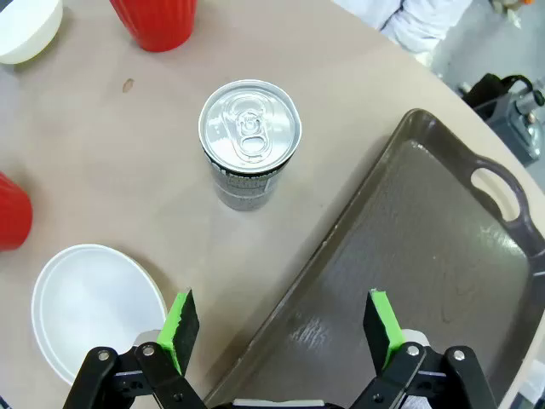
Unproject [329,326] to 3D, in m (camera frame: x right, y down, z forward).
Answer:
(0.044, 0.096, 0.243)

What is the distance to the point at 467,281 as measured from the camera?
26.5cm

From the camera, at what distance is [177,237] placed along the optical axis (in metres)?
0.243

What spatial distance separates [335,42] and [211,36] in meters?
0.130

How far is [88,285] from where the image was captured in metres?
0.219

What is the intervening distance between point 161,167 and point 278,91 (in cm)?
14.3

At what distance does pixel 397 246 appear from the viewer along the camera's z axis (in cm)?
26.1

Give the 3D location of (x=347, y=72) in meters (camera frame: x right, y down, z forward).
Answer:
(0.072, -0.142, 0.288)

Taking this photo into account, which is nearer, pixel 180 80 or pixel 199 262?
pixel 199 262

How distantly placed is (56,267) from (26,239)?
0.258ft

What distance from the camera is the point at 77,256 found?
197 millimetres

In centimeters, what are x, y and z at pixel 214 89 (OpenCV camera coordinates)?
(-5.8, -11.3, 26.8)

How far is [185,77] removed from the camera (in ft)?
0.877

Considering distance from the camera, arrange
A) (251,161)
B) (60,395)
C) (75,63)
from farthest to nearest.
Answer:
(75,63)
(60,395)
(251,161)

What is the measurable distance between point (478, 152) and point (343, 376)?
27.4cm

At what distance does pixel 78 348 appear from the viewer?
20.5 centimetres

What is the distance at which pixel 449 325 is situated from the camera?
0.837 ft

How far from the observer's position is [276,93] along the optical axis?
150mm

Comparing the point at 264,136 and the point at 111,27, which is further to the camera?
the point at 111,27

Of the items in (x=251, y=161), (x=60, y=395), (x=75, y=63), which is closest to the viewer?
(x=251, y=161)

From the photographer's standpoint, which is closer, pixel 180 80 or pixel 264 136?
pixel 264 136

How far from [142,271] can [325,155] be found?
0.179 meters

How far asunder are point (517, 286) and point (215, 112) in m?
0.362
